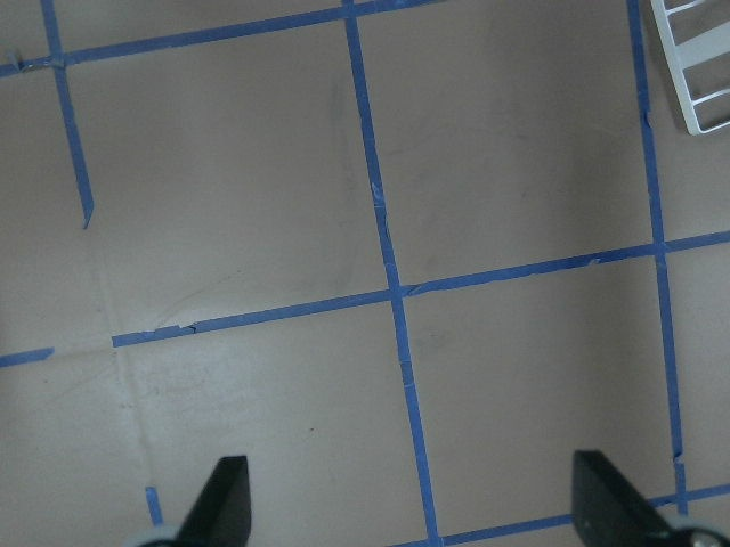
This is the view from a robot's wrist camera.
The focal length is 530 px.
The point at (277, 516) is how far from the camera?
Looks like 48.8 centimeters.
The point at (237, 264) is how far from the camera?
Looks like 46.0 centimeters.
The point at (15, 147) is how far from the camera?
Looks like 44.1 centimeters.
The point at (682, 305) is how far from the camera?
Looks like 47.8 centimeters.
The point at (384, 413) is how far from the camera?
Looks like 48.0 centimeters.
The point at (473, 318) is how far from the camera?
Looks like 47.3 centimeters.
